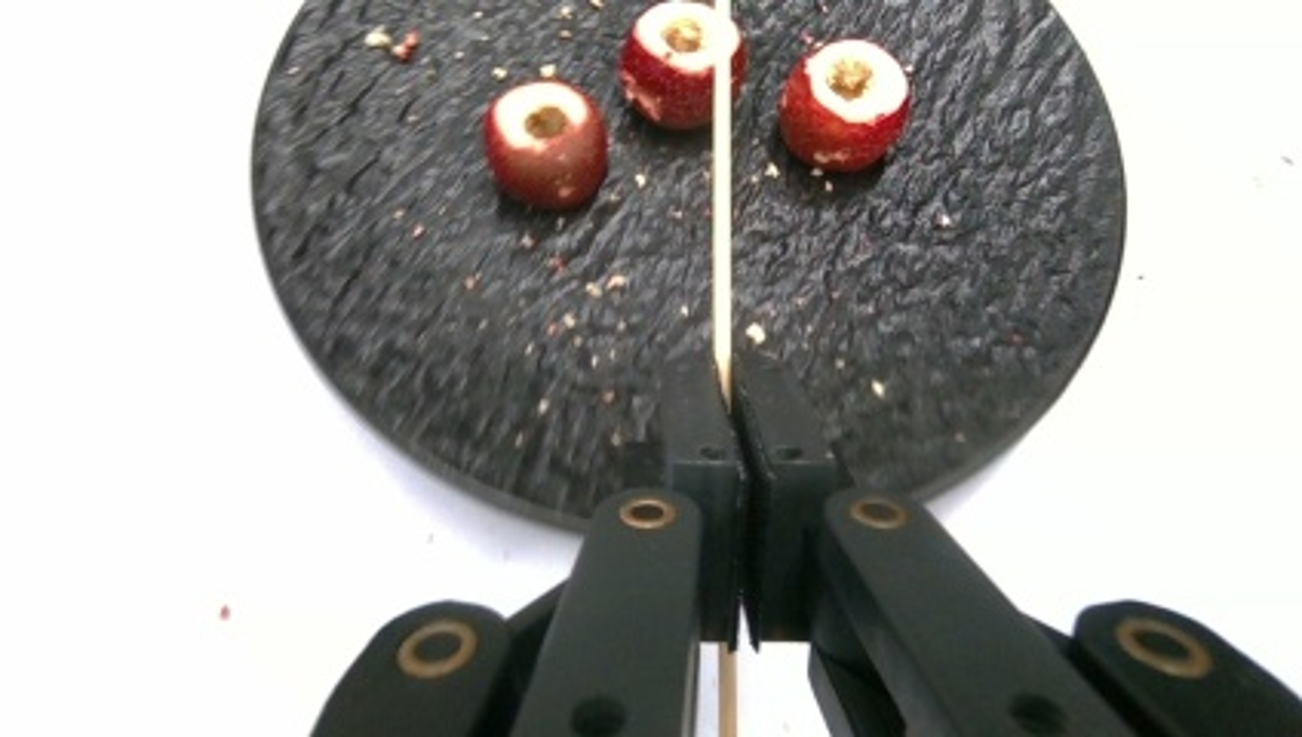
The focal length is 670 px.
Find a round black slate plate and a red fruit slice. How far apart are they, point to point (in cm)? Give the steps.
Round black slate plate: at (928, 268), depth ≈ 16.0 cm
Red fruit slice: at (842, 109), depth ≈ 15.6 cm
Gap in the image plane ≈ 4.3 cm
Depth gap = 16.0 - 15.6 = 0.4 cm
Total distance = sqrt(gap in the image plane^2 + depth gap^2) = sqrt(4.3^2 + 0.4^2) = 4.3 cm
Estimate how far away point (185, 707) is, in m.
0.132
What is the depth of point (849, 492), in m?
0.074
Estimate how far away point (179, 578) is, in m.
0.141
